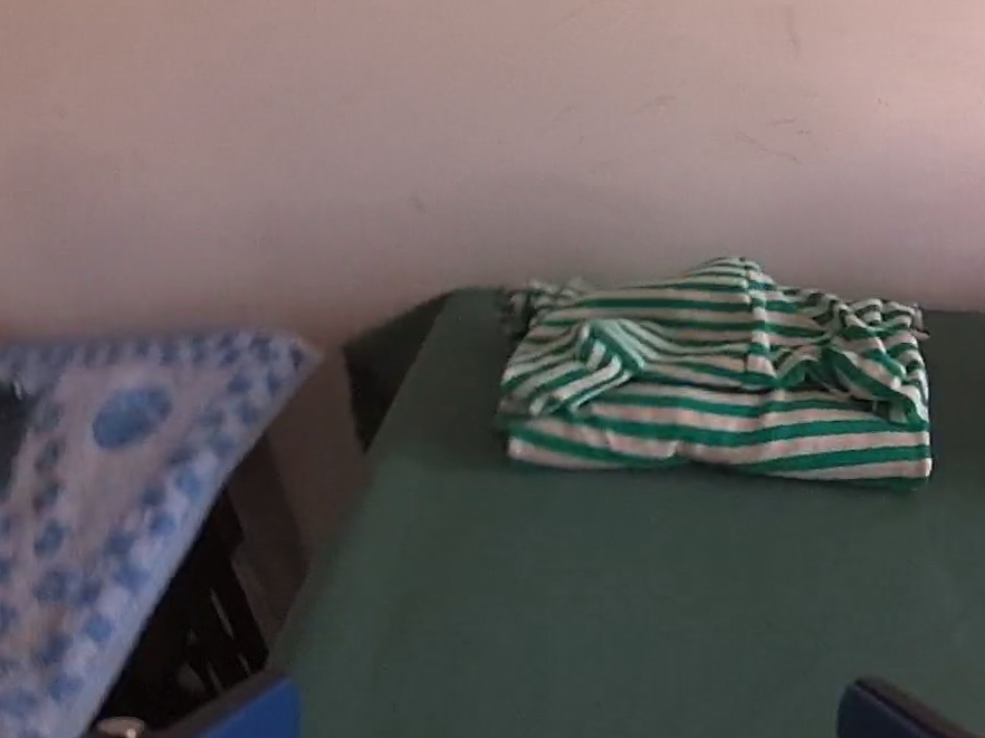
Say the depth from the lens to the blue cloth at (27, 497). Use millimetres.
The blue cloth at (27, 497) sits about 479 millimetres away.
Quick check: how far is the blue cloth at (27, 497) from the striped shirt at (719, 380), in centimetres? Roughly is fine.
I'd say 46 centimetres.
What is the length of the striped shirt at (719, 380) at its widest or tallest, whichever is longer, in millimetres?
It measures roughly 251 millimetres.
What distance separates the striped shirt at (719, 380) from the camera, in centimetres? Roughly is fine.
About 48 centimetres from the camera.
